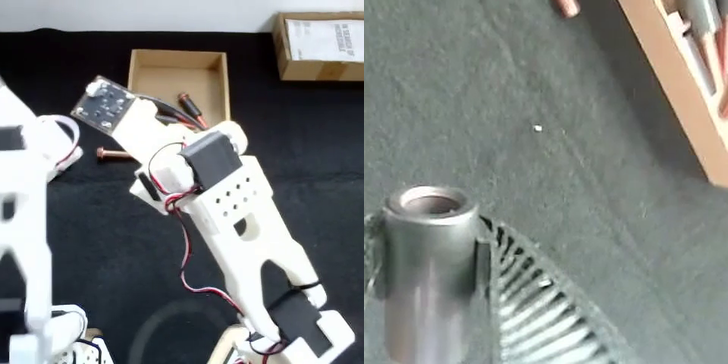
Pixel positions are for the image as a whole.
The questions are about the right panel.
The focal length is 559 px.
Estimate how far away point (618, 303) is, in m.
0.317
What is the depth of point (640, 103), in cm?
31.1
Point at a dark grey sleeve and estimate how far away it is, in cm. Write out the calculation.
Pixel: (428, 285)
Endpoints: (383, 278), (474, 280)
Size in the image = sqrt((474 - 383)**2 + (280 - 278)**2) = 91 px
Real size ~ 2.0 cm
Distance = focal length * real size / size in the image = 559 * 2.0 / 91 = 12.3 cm
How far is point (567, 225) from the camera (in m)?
0.308
